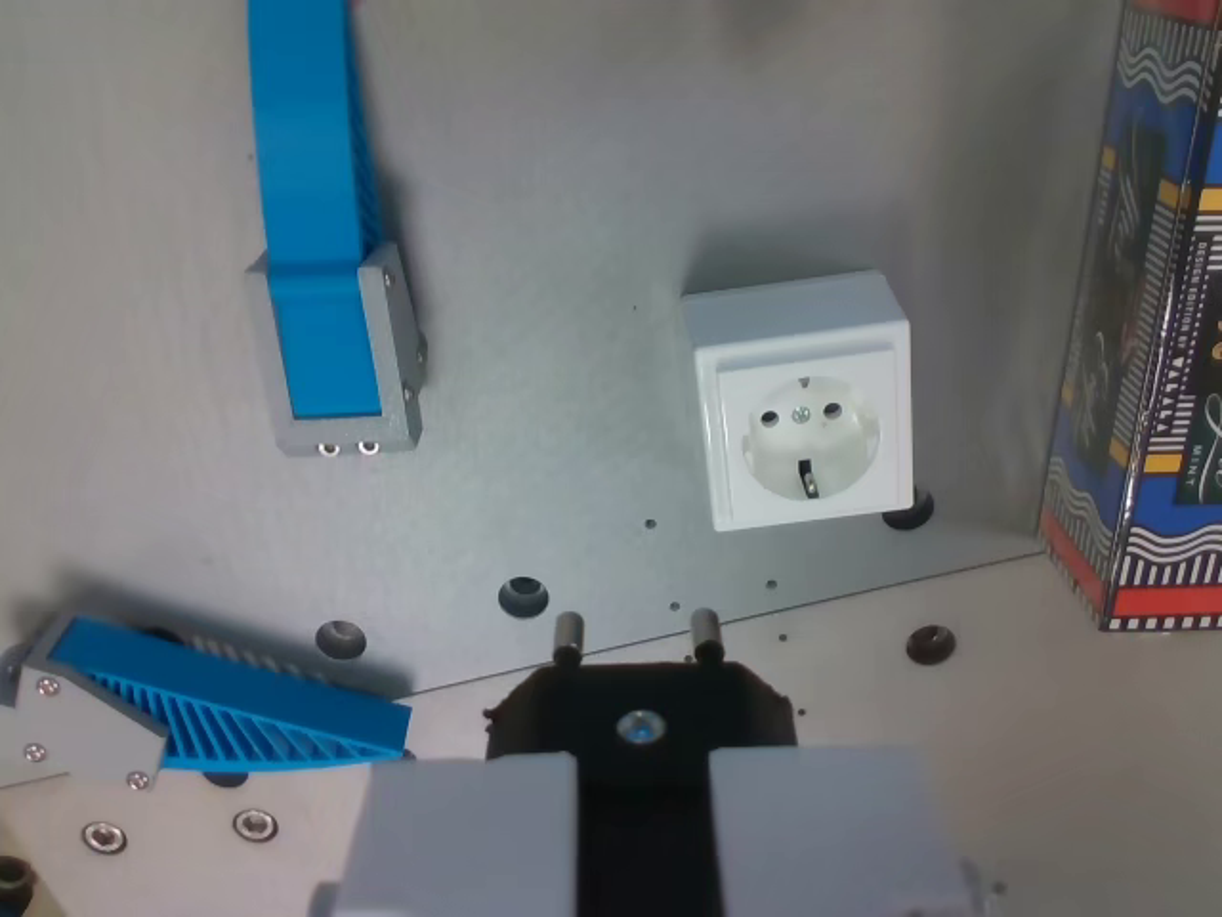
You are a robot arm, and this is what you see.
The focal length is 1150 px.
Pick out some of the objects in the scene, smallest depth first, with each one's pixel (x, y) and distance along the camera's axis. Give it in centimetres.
white power socket: [804, 386], 33.1 cm
colorful patterned box: [1131, 511], 33.6 cm

